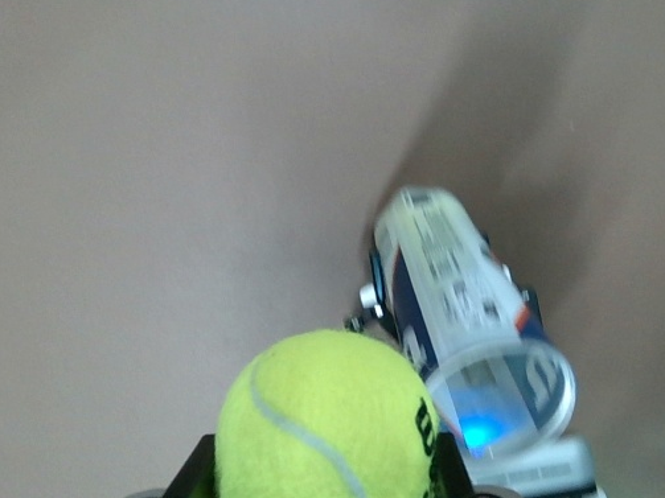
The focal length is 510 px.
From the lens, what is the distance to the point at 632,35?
1.159ft

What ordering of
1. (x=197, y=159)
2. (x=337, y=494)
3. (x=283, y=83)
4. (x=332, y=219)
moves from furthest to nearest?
(x=332, y=219)
(x=197, y=159)
(x=283, y=83)
(x=337, y=494)

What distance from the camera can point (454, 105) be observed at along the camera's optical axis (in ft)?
1.230

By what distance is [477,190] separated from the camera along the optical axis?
405mm

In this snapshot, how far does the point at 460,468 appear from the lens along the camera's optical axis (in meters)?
0.128

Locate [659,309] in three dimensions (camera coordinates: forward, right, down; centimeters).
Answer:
(46.5, 31.0, 5.8)

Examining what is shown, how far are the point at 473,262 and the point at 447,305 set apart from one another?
0.151 feet

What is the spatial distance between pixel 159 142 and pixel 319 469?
323 millimetres

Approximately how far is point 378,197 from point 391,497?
1.009ft

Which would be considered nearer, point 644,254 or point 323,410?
point 323,410

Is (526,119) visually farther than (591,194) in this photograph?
No

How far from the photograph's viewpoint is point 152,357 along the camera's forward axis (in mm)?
471

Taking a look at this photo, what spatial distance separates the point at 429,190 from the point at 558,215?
0.117 metres

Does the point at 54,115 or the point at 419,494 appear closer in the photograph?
the point at 419,494

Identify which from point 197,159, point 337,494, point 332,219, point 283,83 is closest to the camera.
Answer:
point 337,494

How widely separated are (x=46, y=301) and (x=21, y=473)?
0.732 ft

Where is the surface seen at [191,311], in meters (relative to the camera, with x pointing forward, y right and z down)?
(0.448, -0.122, 0.054)

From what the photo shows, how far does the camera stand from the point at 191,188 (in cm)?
40.1

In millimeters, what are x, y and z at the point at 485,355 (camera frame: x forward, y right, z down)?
(217, 66, 46)

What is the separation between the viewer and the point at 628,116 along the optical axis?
0.380 m

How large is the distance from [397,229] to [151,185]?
191 mm

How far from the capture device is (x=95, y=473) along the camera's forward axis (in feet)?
1.765

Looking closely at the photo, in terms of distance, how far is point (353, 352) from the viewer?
140 mm
